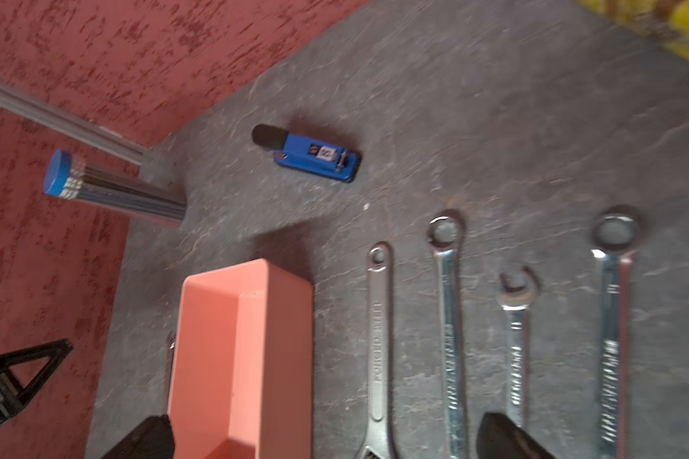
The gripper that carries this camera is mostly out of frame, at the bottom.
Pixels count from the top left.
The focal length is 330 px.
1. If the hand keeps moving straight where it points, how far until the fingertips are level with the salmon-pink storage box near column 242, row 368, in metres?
0.267 metres.
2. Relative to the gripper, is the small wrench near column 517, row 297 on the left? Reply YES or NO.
NO.
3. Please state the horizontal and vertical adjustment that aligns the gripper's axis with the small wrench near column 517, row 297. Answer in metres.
Right by 0.159 metres and down by 0.065 metres.
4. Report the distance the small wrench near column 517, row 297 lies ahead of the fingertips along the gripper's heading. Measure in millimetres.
162 millimetres.
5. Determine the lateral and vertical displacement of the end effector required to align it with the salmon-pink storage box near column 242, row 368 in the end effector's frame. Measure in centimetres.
Left by 10.6 centimetres and down by 24.5 centimetres.
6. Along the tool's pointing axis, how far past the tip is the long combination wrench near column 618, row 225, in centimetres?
16.0 centimetres.
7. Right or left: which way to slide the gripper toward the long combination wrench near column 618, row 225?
Right.
